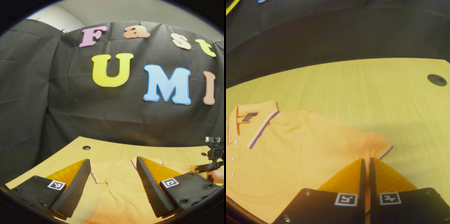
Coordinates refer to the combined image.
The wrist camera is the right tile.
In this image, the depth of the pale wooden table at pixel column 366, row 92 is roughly 239 millimeters.
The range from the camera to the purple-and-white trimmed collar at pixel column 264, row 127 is 216 millimeters.
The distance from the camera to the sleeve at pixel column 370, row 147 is 158 millimeters.
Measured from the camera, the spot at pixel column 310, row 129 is 202 millimeters away.
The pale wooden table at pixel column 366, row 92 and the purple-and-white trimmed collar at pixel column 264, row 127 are 221 millimeters apart.
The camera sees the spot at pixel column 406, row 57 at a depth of 333 millimeters.
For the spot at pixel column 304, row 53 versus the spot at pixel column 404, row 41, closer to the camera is the spot at pixel column 404, row 41.
